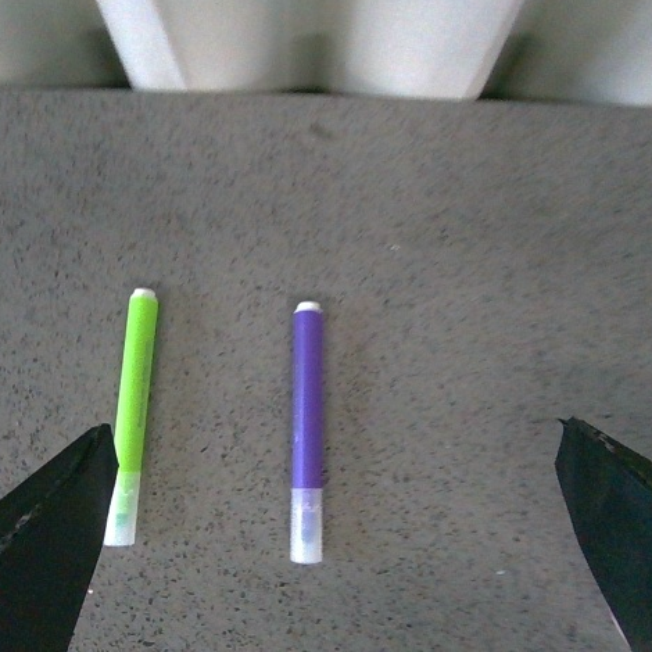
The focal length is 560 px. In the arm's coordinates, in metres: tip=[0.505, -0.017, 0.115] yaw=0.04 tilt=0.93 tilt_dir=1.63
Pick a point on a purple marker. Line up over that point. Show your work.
Purple marker: pixel (308, 430)
Where the gripper would land: (299, 518)
Offset right in the picture ≈ 0.005 m
Offset up in the picture ≈ 0.043 m
Picture right, in the arm's axes = (cos(yaw), sin(yaw)) = (cos(0.04), sin(0.04)) = (0.999, 0.040)
Picture up, in the arm's axes = (-sin(yaw), cos(yaw)) = (-0.040, 0.999)
Move = offset right × picture right + offset up × picture up = 0.005 × (0.999, 0.040) + 0.043 × (-0.040, 0.999) = (0.003, 0.043) m
Goal = tip + move = (0.505, -0.017) + (0.003, 0.043) = (0.508, 0.026) m
Distance to move = √(0.003² + 0.043²) = 0.043 m
Lined up to begin with (within 0.02 m)? 0.043 ≥ 0.02, so no
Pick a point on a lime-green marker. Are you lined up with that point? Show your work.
Lime-green marker: pixel (132, 409)
Where the gripper would land: (299, 518)
Offset right in the picture ≈ -0.087 m
Offset up in the picture ≈ 0.052 m
Picture right, in the arm's axes = (cos(yaw), sin(yaw)) = (cos(0.04), sin(0.04)) = (0.999, 0.040)
Picture up, in the arm's axes = (-sin(yaw), cos(yaw)) = (-0.040, 0.999)
Move = offset right × picture right + offset up × picture up = -0.087 × (0.999, 0.040) + 0.052 × (-0.040, 0.999) = (-0.089, 0.048) m
Goal = tip + move = (0.505, -0.017) + (-0.089, 0.048) = (0.416, 0.031) m
Distance to move = √((-0.089)² + 0.048²) = 0.101 m
Lined up (within 0.02 m)? 0.101 ≥ 0.02, so no
